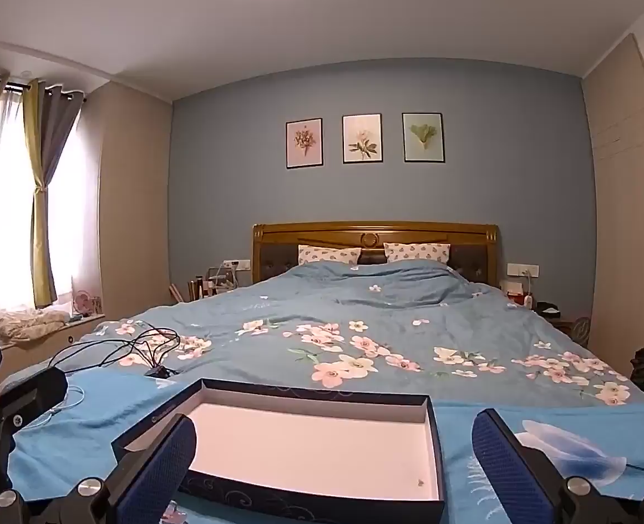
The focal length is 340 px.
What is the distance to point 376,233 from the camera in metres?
2.366

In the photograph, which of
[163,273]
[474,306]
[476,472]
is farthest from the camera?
[163,273]

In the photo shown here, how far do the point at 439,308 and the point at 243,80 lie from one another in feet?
8.355

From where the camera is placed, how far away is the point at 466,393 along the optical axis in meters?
0.569

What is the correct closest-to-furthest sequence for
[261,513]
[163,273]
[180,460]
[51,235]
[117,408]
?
[180,460] < [261,513] < [117,408] < [51,235] < [163,273]

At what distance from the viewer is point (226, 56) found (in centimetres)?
225.1

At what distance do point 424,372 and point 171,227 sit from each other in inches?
112.15

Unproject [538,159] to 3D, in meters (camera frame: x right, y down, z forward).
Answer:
(1.569, -0.837, 2.086)

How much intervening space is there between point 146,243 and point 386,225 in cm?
199.4

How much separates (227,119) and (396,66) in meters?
1.464

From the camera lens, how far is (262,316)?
1126 millimetres

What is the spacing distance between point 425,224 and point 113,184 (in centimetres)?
237.4

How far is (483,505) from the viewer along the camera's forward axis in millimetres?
199

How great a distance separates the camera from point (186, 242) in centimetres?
291.7

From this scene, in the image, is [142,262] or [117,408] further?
[142,262]

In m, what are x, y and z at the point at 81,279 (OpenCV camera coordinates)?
(-1.949, 0.050, 2.268)

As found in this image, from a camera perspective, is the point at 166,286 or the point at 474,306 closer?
the point at 474,306

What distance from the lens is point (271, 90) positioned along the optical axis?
2629 mm

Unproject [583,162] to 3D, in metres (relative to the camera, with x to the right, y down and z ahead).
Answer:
(1.958, -0.868, 1.973)

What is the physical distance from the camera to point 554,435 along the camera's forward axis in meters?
0.280

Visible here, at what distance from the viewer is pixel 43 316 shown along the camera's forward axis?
1.689 metres

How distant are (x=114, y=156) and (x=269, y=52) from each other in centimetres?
143.6

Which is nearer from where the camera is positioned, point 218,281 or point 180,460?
point 180,460
